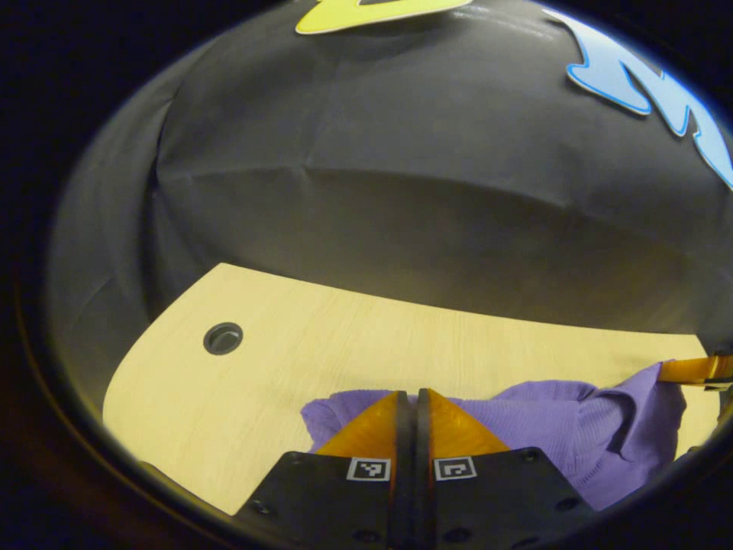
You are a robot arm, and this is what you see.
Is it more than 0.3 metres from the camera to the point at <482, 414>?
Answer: No
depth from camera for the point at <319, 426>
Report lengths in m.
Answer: Estimated at 0.137 metres.
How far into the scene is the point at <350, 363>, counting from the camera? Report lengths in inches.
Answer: 10.0 inches.
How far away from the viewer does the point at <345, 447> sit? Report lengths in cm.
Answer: It's roughly 7.4 centimetres from the lens.
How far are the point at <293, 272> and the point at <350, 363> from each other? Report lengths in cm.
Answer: roughly 22.3 centimetres
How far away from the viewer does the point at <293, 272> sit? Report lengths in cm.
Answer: 41.3 centimetres from the camera.
